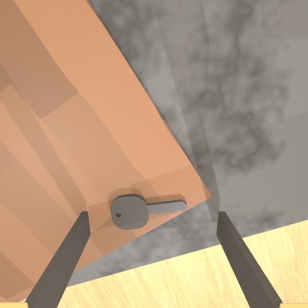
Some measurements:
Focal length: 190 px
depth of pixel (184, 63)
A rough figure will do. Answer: 0.11 m.
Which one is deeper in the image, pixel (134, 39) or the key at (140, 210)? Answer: The key at (140, 210).
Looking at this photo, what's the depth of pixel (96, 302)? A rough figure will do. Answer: 1.10 m.
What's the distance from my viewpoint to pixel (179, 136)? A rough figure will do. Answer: 0.12 m.
